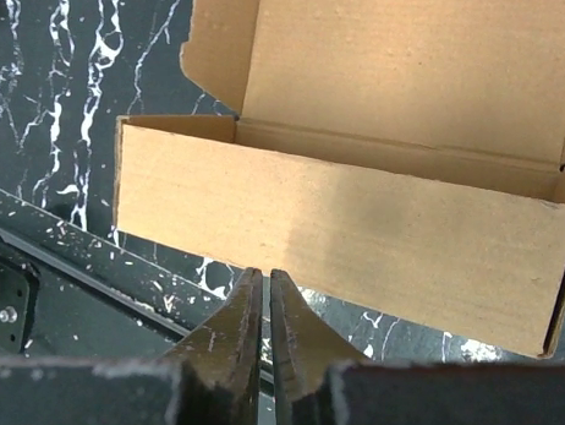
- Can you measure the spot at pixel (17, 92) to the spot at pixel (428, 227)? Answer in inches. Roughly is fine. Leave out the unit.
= 14
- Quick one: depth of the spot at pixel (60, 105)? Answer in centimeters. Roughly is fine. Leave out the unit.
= 36
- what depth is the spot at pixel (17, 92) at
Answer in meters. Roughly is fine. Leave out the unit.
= 0.38
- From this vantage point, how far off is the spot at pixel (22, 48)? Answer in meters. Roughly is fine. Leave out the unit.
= 0.37
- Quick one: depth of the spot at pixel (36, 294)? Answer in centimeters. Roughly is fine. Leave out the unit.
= 38
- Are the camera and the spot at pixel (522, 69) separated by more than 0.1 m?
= Yep
